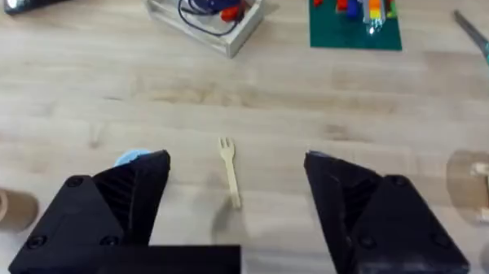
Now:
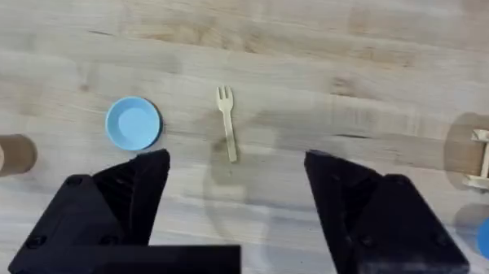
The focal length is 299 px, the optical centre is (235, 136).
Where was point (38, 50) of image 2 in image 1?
[57, 115]
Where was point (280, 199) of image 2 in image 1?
[289, 248]
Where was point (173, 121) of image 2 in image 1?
[177, 172]
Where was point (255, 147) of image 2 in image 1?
[259, 193]
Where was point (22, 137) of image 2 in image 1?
[28, 192]
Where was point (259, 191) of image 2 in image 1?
[266, 240]
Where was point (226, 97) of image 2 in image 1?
[227, 146]
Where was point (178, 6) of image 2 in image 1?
[183, 75]
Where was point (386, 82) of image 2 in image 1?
[376, 127]
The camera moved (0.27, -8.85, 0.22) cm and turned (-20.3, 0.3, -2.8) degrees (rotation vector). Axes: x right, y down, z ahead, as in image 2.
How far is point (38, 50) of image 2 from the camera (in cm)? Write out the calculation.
Match in image 1: (57, 115)
Lens distortion: small
Corrected for the turn = (57, 115) rotated by (20.3, -0.3, 2.8) degrees = (41, -10)
Parallax in y = -10 − 50 = -60 px
Pixels from centre = -10 − 136 = -146 px
Depth = (focal length × move down − pixels from centre × move ahead) ÷ parallax = (299 × (-8.85) − (-146) × 0.22) ÷ (-60) = (-2646.15 − (-32.12)) ÷ (-60) = -2614.03 ÷ (-60) = 43.6 cm
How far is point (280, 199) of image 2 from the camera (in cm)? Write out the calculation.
Match in image 1: (289, 248)
Lens distortion: small
Corrected for the turn = (289, 248) rotated by (20.3, -0.3, 2.8) degrees = (281, 139)
Parallax in y = 139 − 199 = -60 px
Pixels from centre = 139 − 136 = 3 px
Depth = (focal length × move down − pixels from centre × move ahead) ÷ parallax = (299 × (-8.85) − 3 × 0.22) ÷ (-60) = (-2646.15 − 0.66) ÷ (-60) = -2646.81 ÷ (-60) = 44.1 cm
